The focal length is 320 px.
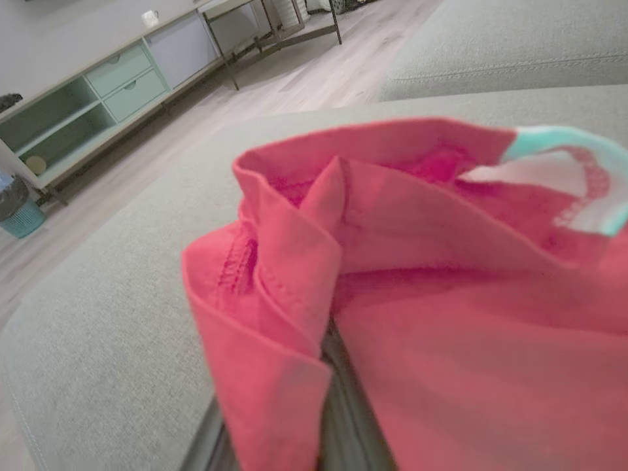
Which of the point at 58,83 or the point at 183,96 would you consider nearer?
the point at 58,83

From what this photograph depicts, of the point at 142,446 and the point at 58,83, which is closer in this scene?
the point at 142,446

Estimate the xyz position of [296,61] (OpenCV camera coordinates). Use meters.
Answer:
(-0.122, -1.136, 2.197)

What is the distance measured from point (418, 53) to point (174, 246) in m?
0.48

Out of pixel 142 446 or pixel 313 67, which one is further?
pixel 313 67

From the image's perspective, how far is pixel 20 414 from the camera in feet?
0.77

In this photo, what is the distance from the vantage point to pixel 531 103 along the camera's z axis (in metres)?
0.28

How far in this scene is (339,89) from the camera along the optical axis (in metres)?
1.55

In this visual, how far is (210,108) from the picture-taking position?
6.790 feet

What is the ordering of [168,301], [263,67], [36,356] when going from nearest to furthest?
[168,301]
[36,356]
[263,67]

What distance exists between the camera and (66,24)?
1811mm

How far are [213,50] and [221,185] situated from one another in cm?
243.1

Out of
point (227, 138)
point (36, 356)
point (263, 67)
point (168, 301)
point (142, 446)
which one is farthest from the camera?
point (263, 67)

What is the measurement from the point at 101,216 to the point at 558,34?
5.367 feet

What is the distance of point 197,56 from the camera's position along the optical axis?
88.01 inches

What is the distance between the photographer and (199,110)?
2.14 meters

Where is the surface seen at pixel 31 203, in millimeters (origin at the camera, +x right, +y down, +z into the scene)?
(-1472, -172, 1561)

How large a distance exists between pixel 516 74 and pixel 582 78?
7.1 cm

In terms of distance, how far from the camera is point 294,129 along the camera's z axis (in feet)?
1.30

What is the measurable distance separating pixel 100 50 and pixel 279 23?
5.481 feet

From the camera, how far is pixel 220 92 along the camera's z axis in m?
2.32

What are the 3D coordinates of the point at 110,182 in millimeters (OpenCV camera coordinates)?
(-1117, -292, 1705)

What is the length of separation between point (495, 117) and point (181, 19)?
244.6 centimetres
